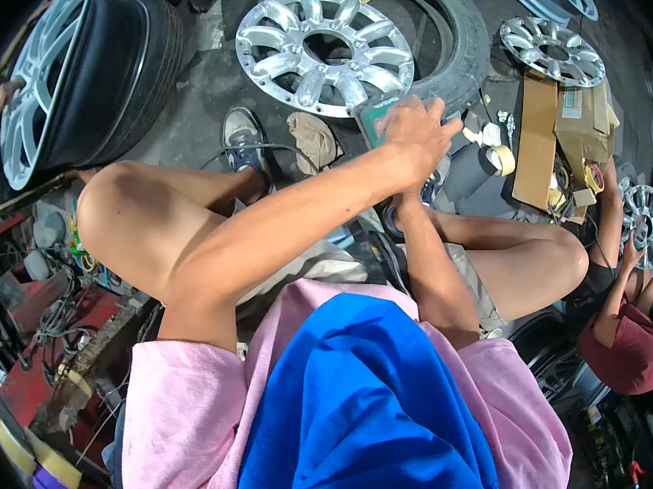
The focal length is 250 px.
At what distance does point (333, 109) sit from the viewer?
382 mm

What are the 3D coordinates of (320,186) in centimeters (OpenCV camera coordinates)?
(-0.5, -5.1, 21.9)

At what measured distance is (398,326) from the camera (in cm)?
21.8

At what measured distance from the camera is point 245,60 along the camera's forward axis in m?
0.327

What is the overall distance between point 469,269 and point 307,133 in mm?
437

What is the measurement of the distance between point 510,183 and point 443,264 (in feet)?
1.719

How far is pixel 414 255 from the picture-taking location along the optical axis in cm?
36.4

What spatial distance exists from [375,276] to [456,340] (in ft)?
0.465

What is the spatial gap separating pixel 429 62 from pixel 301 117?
38.4 centimetres

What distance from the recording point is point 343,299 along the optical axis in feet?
0.813

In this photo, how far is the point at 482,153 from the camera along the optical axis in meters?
0.578

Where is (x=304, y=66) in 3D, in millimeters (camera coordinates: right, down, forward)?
(-43, -328, 373)

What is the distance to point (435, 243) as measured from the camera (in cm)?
35.0

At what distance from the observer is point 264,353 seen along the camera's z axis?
197 millimetres

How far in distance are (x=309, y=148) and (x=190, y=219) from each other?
1.203 ft

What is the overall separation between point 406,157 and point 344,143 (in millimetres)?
374

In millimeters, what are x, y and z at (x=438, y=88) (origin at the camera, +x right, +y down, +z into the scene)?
(228, -326, 407)

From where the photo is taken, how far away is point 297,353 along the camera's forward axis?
206mm
